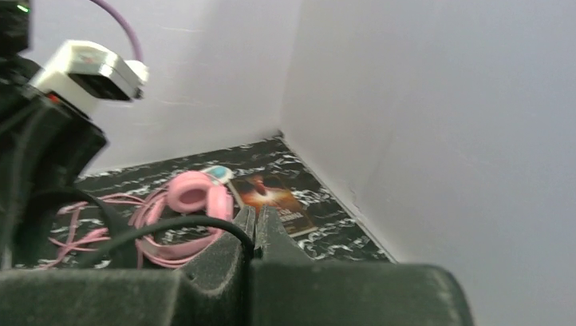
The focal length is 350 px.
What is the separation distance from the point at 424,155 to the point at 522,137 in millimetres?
185

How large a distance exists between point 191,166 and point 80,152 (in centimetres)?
62.9

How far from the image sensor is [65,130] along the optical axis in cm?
28.3

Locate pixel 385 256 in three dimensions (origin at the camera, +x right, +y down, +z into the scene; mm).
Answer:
(224, 214, 799)

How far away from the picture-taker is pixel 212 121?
1003 mm

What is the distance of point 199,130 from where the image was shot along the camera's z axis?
39.24 inches

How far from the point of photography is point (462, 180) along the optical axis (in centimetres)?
65.3

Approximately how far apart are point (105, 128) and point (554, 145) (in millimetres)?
911

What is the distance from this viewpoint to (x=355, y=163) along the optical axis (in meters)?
0.879

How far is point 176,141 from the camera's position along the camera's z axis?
0.978 m

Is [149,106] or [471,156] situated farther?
[149,106]

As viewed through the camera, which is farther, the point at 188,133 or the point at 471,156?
the point at 188,133

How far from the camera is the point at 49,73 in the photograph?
26.4 centimetres

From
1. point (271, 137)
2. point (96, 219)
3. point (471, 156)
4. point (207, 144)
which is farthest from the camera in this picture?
point (271, 137)

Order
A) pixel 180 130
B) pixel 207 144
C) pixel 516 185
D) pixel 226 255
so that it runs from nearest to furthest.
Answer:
pixel 226 255, pixel 516 185, pixel 180 130, pixel 207 144

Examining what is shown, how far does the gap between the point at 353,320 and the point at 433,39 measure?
717 millimetres

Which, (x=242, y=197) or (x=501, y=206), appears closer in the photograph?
(x=501, y=206)

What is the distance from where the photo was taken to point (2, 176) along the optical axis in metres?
0.250

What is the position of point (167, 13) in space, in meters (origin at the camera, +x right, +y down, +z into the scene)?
(-0.268, -0.329, 0.761)

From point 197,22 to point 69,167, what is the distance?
61.4 cm

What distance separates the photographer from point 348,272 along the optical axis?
3.3 centimetres

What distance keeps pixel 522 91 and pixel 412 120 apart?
20.5cm

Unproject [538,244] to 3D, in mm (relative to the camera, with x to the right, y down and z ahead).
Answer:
(402, 130, 562)
